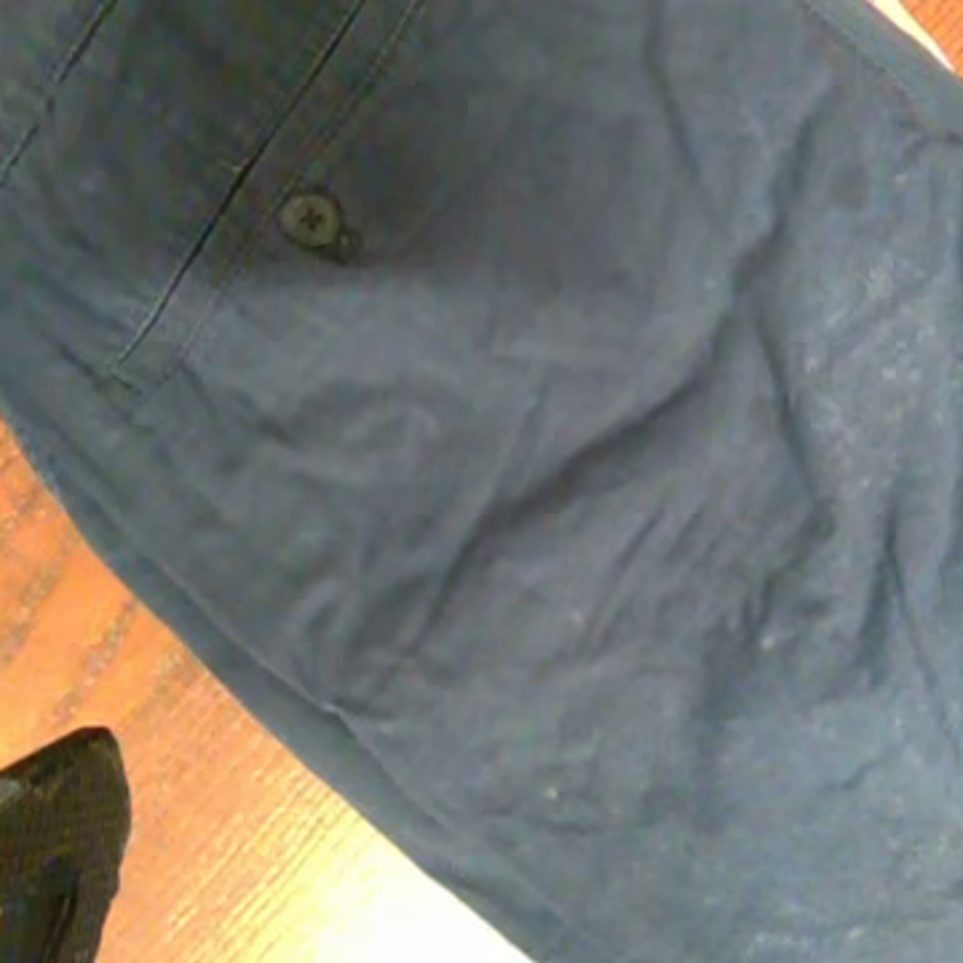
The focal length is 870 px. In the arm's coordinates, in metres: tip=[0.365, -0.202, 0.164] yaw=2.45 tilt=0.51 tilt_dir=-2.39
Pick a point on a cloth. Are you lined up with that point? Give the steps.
Cloth: pixel (675, 437)
Going straight down, the gripper lands at: (509, 640)
Gap right in the image ~ 0.047 m
Gap up in the image ~ 0.060 m
Image right, in the arm's axes = (cos(yaw), sin(yaw)) = (cos(2.45), sin(2.45)) = (-0.770, 0.638)
Image up, in the arm's axes = (-sin(yaw), cos(yaw)) = (-0.638, -0.770)
Move = gap right * image right + gap up * image up = 0.047 * (-0.770, 0.638) + 0.060 * (-0.638, -0.770) = (-0.074, -0.016) m
Goal = tip + move = (0.365, -0.202) + (-0.074, -0.016) = (0.291, -0.218) m
Distance to move = sqrt((-0.074)**2 + (-0.016)**2) = 0.076 m
Lined up (within 0.02 m)? 0.076 >= 0.02, so no
